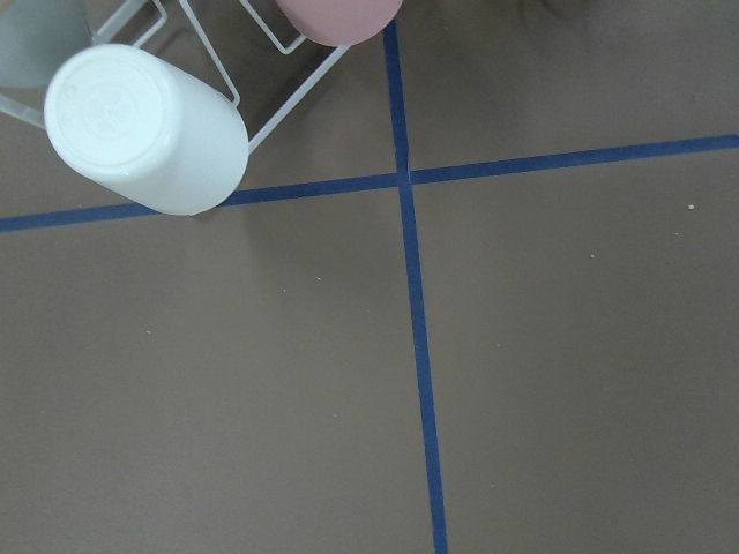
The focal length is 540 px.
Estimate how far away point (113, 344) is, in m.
0.39
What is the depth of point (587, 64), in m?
0.37
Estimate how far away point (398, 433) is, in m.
0.39
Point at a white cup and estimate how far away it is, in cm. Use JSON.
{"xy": [134, 124], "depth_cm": 21.8}
